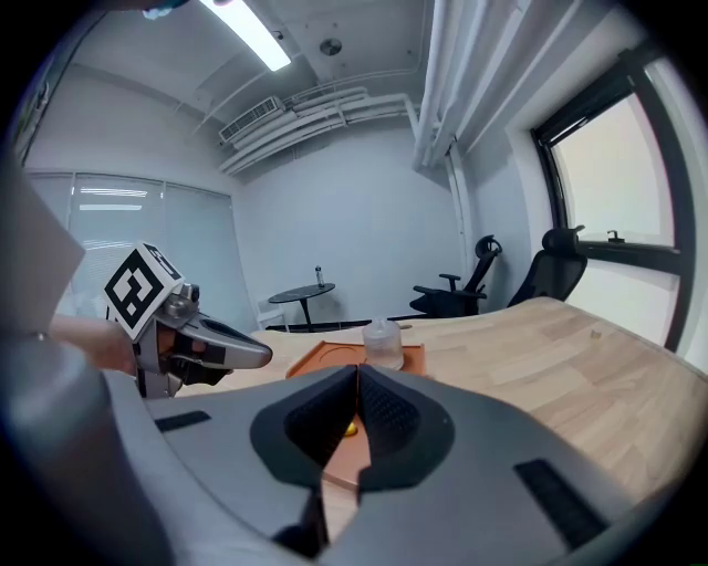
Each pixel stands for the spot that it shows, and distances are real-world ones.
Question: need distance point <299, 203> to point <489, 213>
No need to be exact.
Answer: 2.3 m.

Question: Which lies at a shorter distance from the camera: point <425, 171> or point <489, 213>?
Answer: Point <489, 213>.

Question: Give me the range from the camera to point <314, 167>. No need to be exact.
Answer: 2.1 m.

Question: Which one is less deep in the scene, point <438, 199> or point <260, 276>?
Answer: Point <438, 199>.

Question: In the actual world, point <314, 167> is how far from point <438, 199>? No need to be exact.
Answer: 1.7 m.

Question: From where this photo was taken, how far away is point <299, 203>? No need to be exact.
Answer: 2.2 m.

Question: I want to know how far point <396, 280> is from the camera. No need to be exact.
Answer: 2.1 m.

